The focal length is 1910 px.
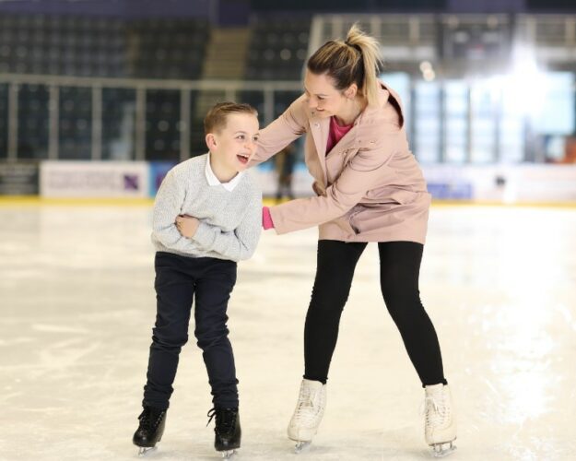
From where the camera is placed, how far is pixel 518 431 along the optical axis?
18.7 ft

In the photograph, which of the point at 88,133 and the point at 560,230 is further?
the point at 88,133

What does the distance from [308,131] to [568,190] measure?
29.7m

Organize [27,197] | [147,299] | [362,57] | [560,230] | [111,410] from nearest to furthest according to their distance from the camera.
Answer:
1. [362,57]
2. [111,410]
3. [147,299]
4. [560,230]
5. [27,197]

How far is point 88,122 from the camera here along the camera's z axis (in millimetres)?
35724

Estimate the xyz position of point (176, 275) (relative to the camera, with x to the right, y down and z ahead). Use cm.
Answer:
(-30, 12, 509)

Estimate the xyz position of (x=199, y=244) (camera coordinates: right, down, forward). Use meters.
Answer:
(-0.23, 0.04, 4.97)

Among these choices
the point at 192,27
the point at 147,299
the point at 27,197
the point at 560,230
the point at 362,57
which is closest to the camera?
the point at 362,57

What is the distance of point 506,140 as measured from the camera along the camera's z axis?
35.7 m

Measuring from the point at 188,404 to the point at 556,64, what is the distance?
32.2 meters

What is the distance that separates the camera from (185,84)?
119ft

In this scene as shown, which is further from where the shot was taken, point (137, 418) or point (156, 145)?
point (156, 145)

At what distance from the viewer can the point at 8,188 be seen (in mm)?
33980

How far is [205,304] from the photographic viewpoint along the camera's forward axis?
16.7 feet

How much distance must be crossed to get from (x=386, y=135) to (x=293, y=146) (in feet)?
96.7

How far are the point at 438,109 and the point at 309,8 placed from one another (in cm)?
919

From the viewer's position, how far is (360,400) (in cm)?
646

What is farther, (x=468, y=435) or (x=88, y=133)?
(x=88, y=133)

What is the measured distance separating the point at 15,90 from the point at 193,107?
154 inches

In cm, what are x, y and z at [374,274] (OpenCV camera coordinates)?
(62, 31, 1366)

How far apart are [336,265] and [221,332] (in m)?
0.48

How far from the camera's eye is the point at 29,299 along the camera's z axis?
10.9m

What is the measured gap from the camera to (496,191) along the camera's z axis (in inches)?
1365
